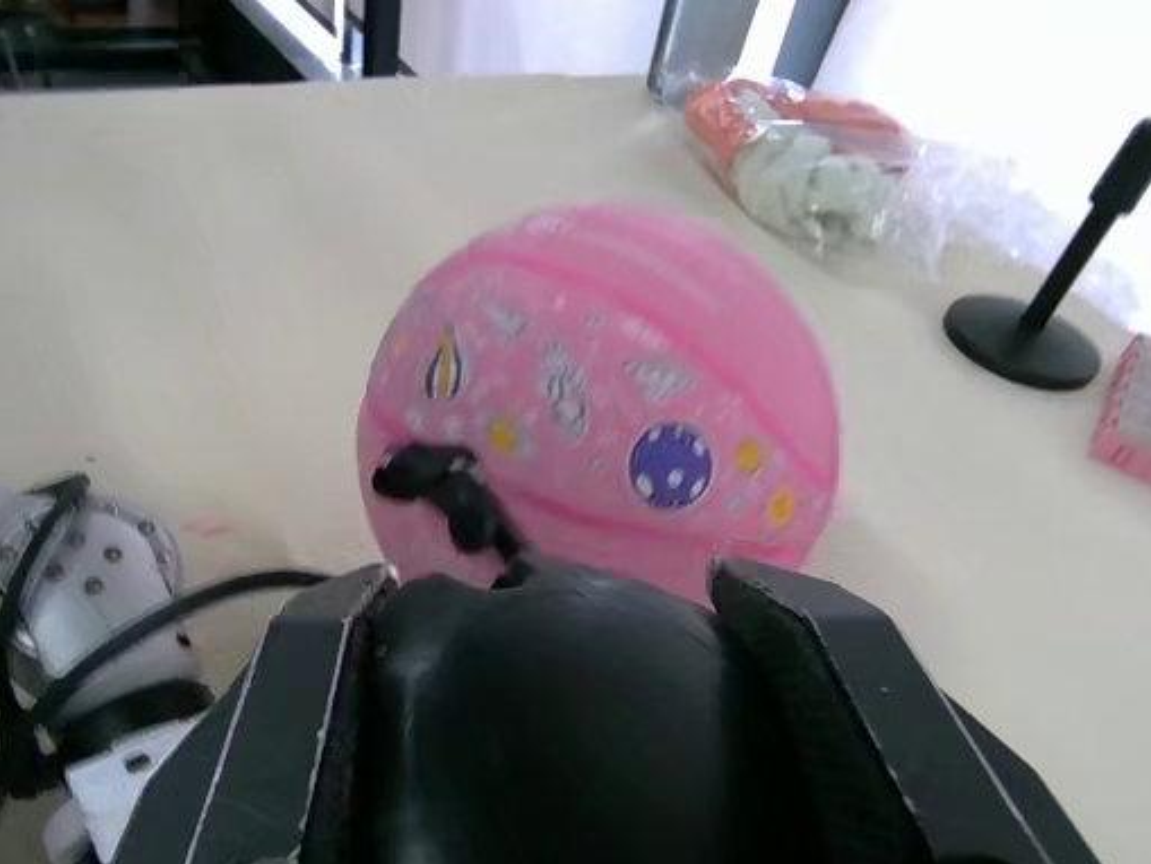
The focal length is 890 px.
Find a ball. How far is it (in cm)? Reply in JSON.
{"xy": [632, 378], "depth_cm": 26.3}
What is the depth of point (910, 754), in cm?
6.1
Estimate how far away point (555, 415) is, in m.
0.264
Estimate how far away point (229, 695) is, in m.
0.069
